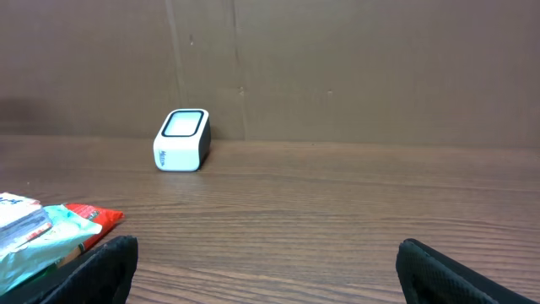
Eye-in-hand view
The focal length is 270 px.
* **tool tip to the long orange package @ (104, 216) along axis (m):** 0.228
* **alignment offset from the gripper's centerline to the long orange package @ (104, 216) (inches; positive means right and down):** -8.9, 6.5
